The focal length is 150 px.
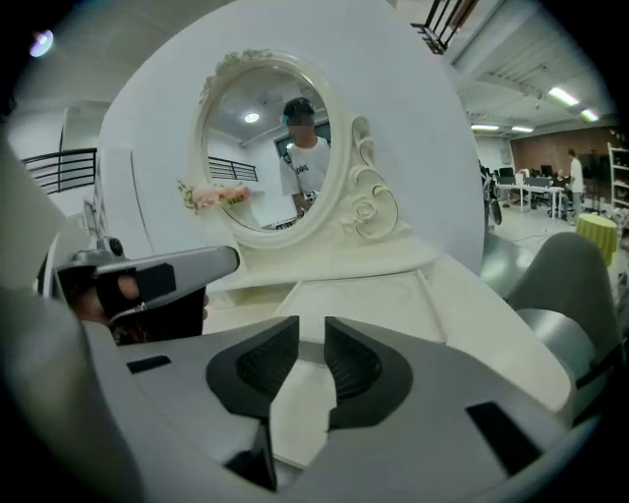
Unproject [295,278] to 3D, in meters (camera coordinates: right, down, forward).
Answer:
(-0.041, 0.072, 0.336)

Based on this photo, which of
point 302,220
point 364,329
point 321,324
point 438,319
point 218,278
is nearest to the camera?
point 364,329

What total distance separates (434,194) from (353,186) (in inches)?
8.99

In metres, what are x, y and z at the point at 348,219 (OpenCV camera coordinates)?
(0.090, -0.071, 0.370)

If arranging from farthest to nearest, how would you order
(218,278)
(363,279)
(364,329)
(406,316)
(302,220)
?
(302,220) > (363,279) > (406,316) > (218,278) > (364,329)

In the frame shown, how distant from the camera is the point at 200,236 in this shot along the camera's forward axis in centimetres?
41.8

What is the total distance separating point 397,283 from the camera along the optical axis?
23.0 centimetres

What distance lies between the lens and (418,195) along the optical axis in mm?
327

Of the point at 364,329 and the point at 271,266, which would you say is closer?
the point at 364,329

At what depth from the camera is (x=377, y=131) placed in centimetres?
29.4

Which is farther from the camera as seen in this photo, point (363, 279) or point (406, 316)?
point (363, 279)

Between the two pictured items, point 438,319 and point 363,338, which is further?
point 438,319

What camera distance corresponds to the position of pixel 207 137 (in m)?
0.400

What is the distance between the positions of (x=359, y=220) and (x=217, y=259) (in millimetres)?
325

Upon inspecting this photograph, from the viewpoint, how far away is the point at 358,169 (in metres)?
0.319

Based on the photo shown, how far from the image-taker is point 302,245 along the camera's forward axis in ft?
1.394

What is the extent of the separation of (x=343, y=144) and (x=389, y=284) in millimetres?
319

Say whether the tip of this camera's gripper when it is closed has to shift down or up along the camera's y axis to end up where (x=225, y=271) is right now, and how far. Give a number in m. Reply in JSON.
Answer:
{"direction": "up", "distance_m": 0.034}

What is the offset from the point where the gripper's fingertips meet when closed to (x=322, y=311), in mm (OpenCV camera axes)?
(23, 53, 124)

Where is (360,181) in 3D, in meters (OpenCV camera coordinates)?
(0.114, -0.160, 0.331)

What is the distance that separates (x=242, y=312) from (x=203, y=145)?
600mm

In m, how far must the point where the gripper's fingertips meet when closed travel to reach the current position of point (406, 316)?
0.146

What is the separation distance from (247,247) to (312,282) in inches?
10.49

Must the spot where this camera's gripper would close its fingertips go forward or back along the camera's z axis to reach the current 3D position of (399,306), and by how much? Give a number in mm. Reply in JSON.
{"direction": "forward", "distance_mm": 80}

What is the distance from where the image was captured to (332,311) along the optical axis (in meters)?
0.225

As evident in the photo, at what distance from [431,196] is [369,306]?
1.116 feet

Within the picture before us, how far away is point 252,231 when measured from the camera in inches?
18.02
